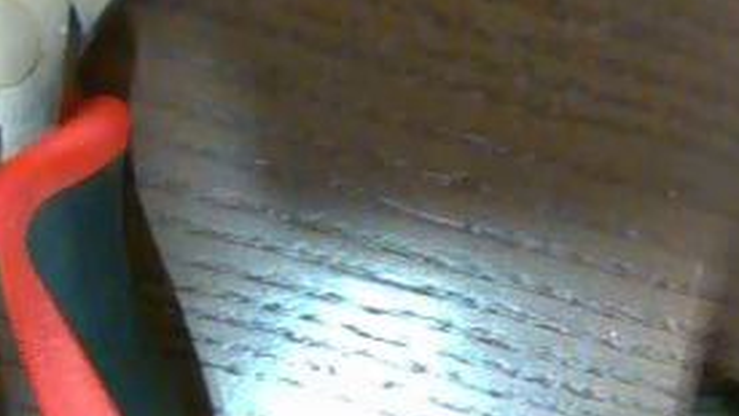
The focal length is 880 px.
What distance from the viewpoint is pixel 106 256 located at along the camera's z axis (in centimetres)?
8.0

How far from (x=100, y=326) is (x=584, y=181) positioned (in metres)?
0.048

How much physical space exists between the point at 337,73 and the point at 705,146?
3.6cm

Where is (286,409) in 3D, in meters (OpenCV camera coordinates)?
(-0.009, 0.022, 0.098)

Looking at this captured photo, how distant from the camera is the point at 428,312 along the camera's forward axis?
0.093m

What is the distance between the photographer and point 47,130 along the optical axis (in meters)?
0.073

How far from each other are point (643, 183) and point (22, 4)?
0.195 feet

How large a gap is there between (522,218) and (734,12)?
0.091ft

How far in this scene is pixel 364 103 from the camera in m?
0.082

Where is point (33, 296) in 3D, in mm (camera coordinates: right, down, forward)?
(-29, 8, 77)

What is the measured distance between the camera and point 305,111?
0.083m

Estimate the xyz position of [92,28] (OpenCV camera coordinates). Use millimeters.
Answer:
(-23, -15, 72)

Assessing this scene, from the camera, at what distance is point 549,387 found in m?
0.098

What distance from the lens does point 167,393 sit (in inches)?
3.61

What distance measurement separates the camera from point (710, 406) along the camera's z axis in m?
0.094

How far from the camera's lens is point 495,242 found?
0.294 ft

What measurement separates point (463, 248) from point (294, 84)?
0.024m
